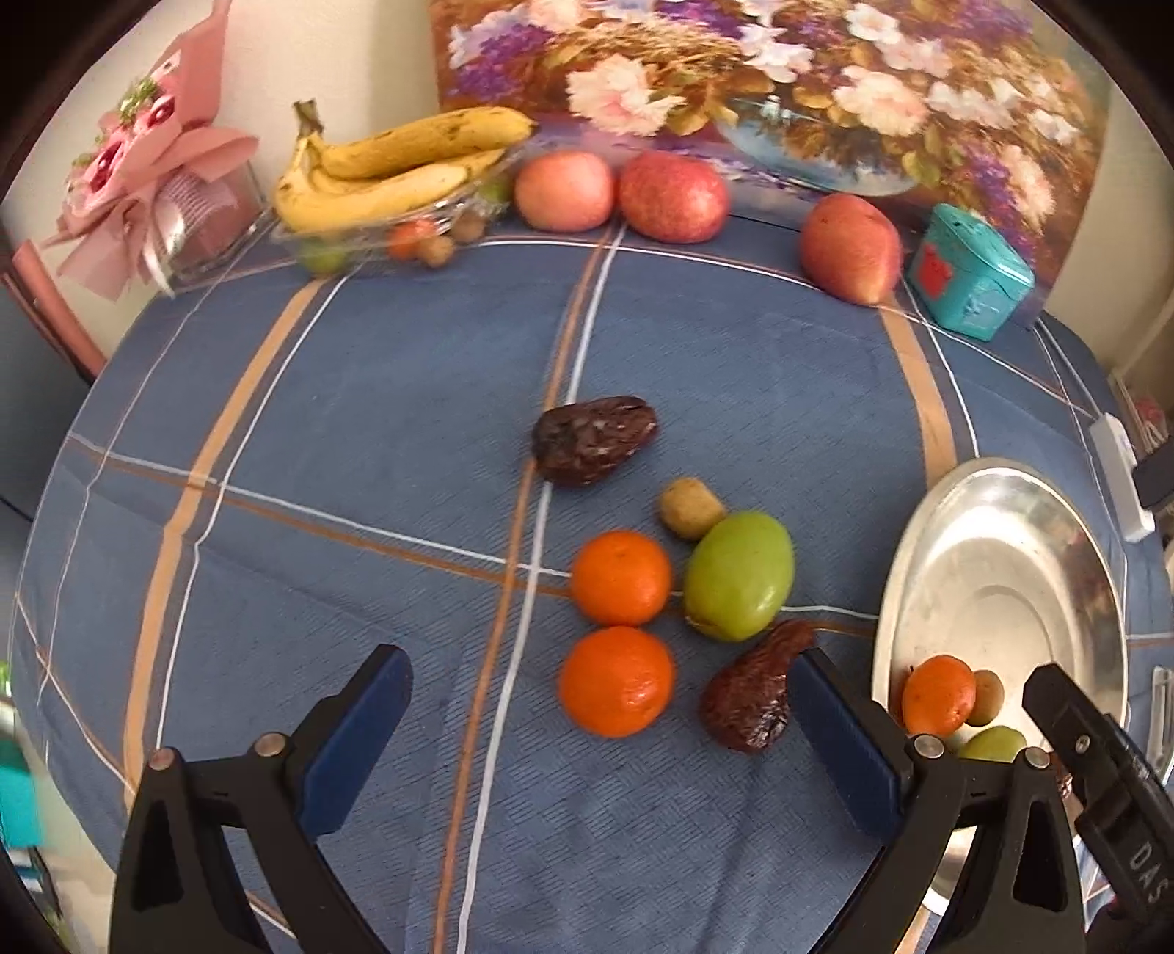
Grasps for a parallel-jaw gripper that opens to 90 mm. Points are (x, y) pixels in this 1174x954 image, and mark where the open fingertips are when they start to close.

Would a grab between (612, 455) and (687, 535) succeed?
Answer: No

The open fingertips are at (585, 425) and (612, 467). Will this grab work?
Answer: No

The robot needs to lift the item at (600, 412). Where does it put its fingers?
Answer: [[571, 401], [629, 495]]

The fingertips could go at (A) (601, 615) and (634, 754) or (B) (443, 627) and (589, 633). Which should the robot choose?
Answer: A

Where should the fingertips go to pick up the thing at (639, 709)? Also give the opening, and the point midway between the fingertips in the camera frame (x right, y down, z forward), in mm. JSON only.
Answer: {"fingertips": [[546, 642], [682, 727]], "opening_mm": 59, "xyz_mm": [7, 62, 155]}

